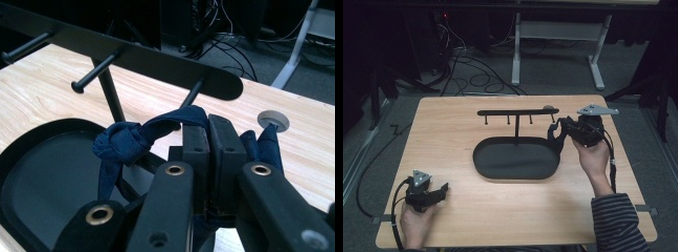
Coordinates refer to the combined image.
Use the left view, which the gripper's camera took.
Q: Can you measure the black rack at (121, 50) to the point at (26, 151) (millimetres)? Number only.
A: 268
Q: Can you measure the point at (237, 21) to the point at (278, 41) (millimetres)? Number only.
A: 369
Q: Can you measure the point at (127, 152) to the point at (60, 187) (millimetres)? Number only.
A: 226
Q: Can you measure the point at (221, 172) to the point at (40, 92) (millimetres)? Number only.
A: 460
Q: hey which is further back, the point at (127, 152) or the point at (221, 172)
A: point at (127, 152)
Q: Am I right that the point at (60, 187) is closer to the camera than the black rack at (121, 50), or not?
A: no
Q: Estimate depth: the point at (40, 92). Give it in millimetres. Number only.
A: 450
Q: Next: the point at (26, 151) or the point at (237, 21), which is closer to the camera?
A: point at (26, 151)
